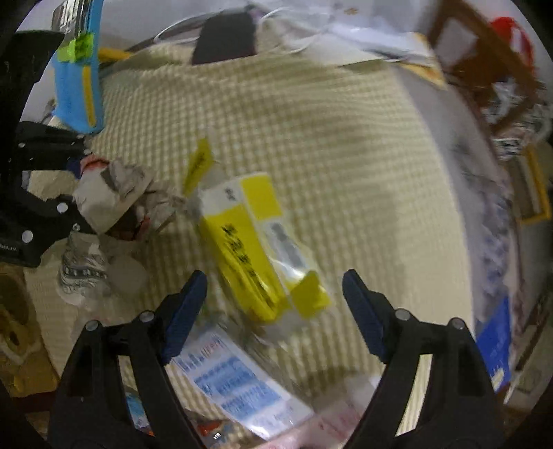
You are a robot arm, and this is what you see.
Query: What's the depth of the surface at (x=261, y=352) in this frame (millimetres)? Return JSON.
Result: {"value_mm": 148}
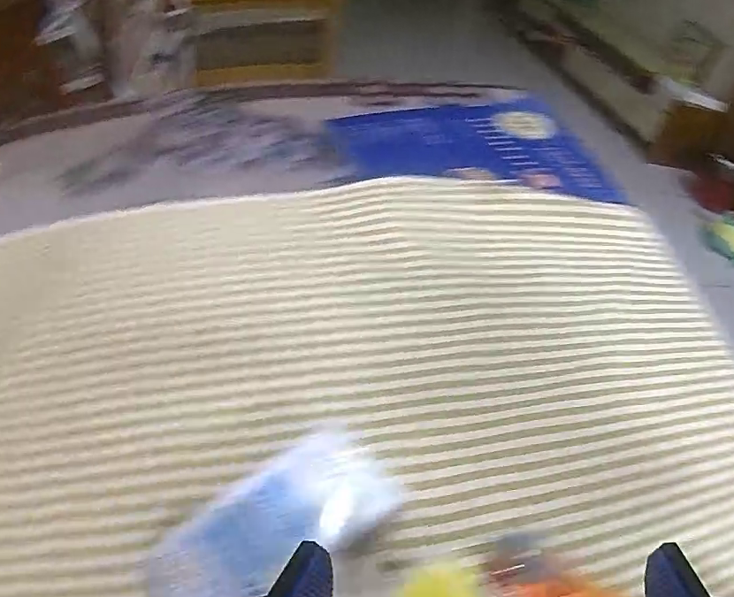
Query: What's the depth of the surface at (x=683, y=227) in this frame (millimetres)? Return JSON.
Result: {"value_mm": 1927}
